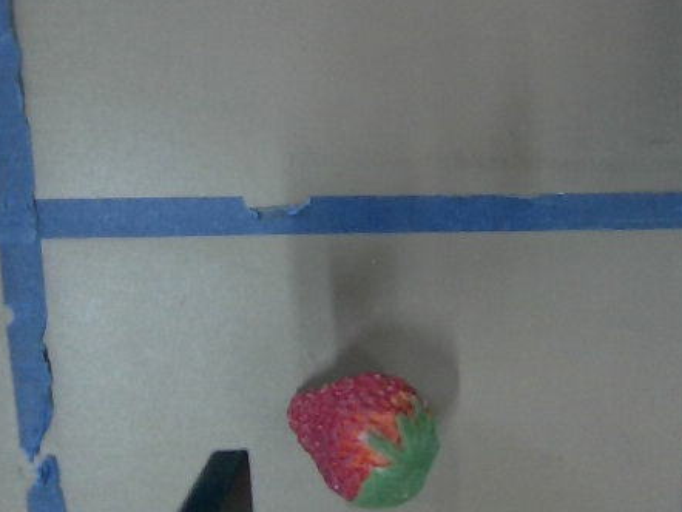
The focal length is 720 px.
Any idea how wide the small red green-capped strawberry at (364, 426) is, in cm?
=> About 2.9cm across.
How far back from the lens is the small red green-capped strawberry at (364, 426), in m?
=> Maybe 0.165m.
